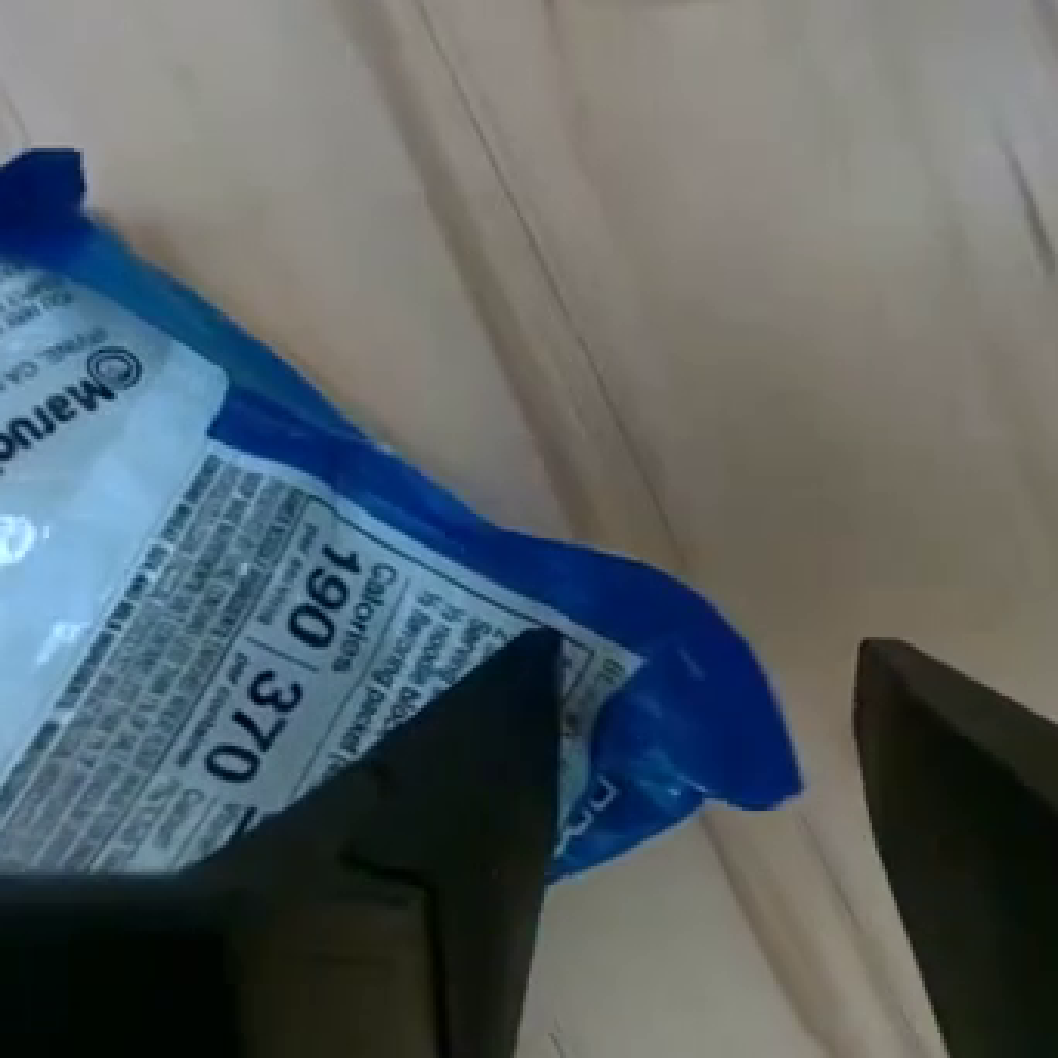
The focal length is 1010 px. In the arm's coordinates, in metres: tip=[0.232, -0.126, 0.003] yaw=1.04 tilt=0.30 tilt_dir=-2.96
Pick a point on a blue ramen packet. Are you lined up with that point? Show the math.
Blue ramen packet: at (159, 614)
Spot straight below the gripper: (717, 677)
Error right in the image ≈ -0.052 m
Error up in the image ≈ 0.009 m
Image right, in the arm's axes = (cos(yaw), sin(yaw)) = (cos(1.04), sin(1.04)) = (0.506, 0.862)
Image up, in the arm's axes = (-sin(yaw), cos(yaw)) = (-0.862, 0.506)
Move = error right × image right + error up × image up = -0.052 × (0.506, 0.862) + 0.009 × (-0.862, 0.506) = (-0.034, -0.040) m
Goal = tip + move = (0.232, -0.126) + (-0.034, -0.040) = (0.198, -0.166) m
Length of the move = √((-0.034)² + (-0.040)²) = 0.052 m
Lined up (within 0.02 m)? 0.052 ≥ 0.02, so no
